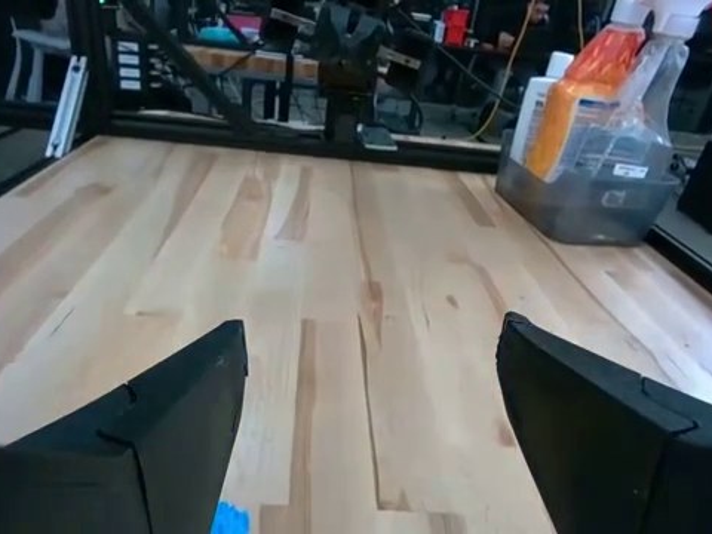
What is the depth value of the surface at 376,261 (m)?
0.462 metres
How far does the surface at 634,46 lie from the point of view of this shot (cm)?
50.2 centimetres
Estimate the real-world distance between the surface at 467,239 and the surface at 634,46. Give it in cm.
25.7 centimetres
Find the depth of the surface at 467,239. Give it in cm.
53.4 centimetres
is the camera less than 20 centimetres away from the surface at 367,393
No
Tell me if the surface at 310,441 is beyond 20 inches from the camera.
No
